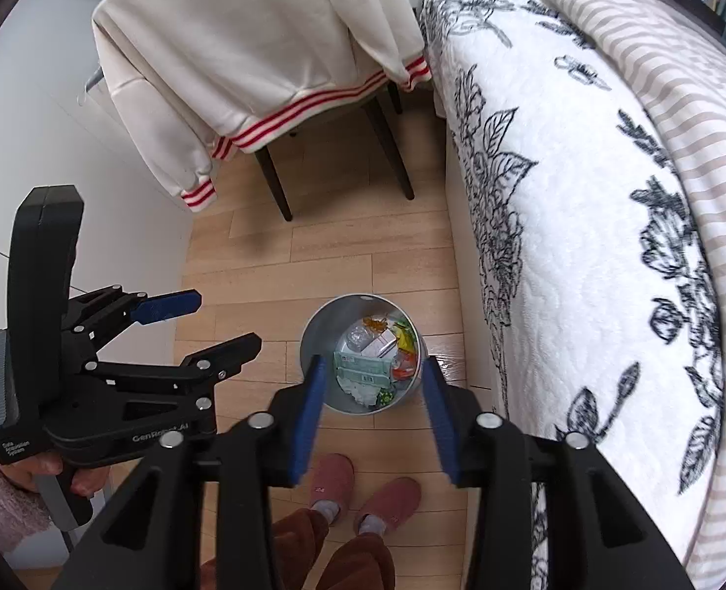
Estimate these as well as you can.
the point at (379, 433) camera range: 740 millimeters
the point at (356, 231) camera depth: 912 millimeters
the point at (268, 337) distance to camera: 884 millimeters
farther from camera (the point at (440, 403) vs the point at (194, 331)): the point at (194, 331)
